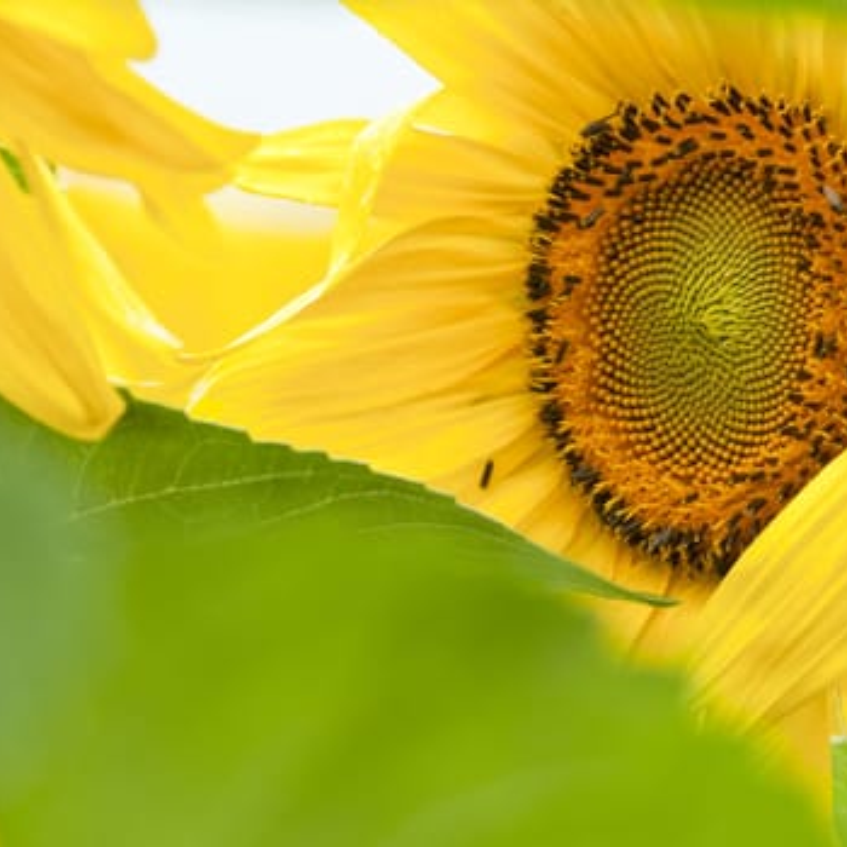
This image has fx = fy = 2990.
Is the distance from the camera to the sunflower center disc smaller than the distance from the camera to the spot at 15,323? no
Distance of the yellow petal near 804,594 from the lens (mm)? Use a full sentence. The distance between the camera and the yellow petal near 804,594 comes out to 685 millimetres.
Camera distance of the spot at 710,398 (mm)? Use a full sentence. The camera sees the spot at 710,398 at a depth of 758 millimetres.
